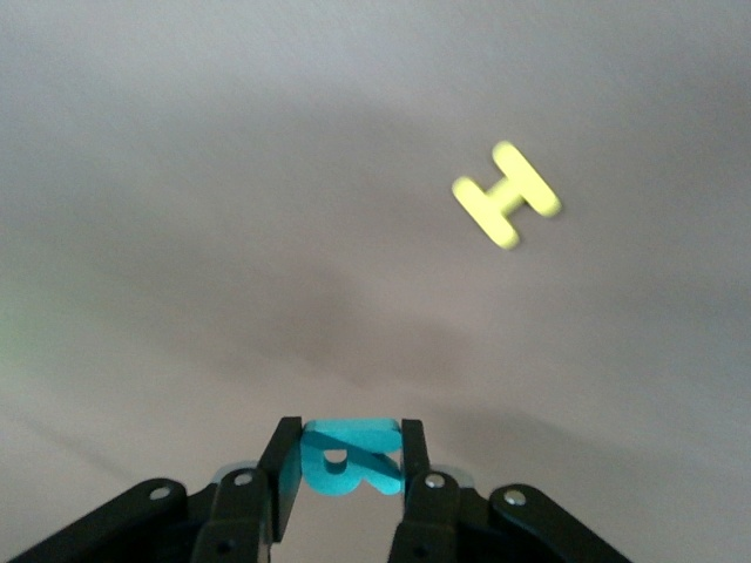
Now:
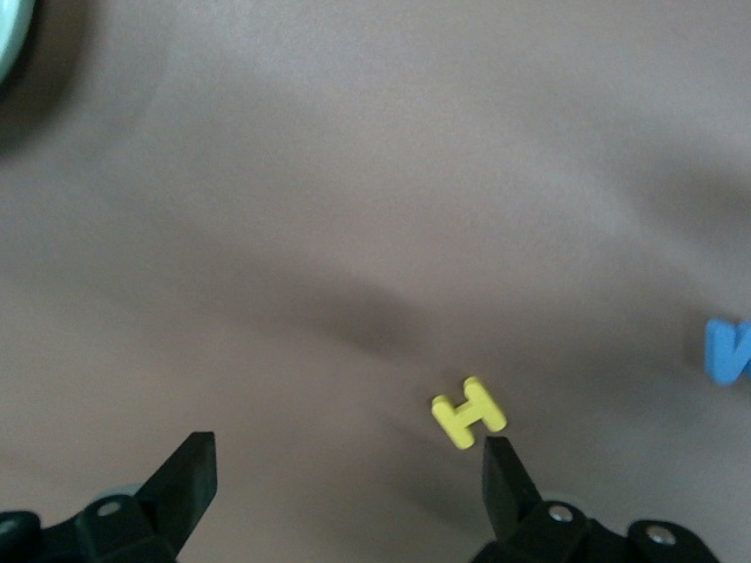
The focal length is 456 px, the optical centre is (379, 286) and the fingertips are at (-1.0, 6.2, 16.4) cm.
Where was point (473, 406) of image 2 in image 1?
[508, 181]
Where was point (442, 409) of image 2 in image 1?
[469, 192]
